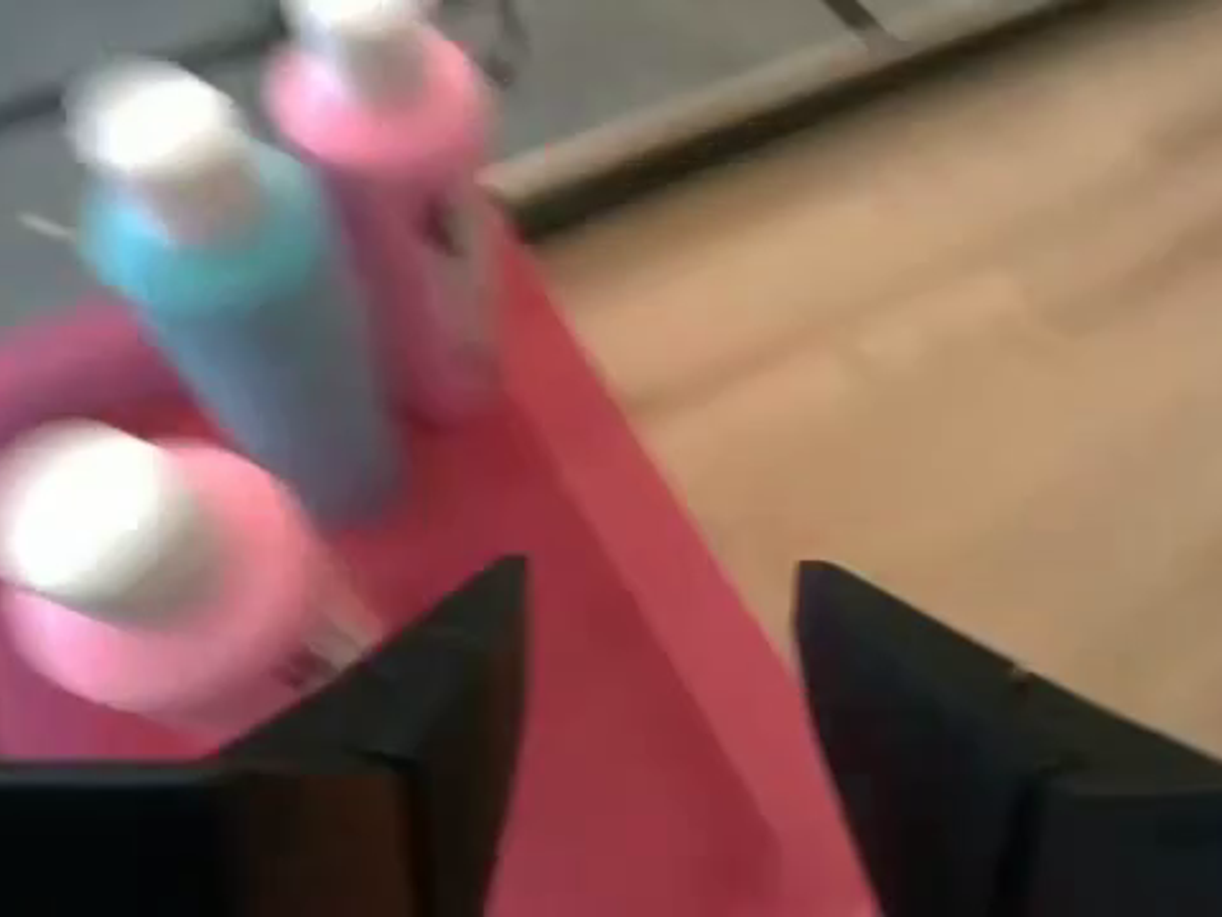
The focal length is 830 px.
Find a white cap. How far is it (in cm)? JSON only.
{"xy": [154, 123], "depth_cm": 15.8}
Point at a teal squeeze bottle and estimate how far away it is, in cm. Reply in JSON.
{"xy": [210, 238], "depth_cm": 17.4}
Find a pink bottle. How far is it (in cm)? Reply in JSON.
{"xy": [378, 92], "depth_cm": 18.6}
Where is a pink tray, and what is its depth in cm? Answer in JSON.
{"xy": [673, 803], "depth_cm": 26.0}
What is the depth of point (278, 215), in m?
0.180
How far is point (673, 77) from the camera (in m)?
0.392
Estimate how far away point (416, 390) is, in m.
0.288
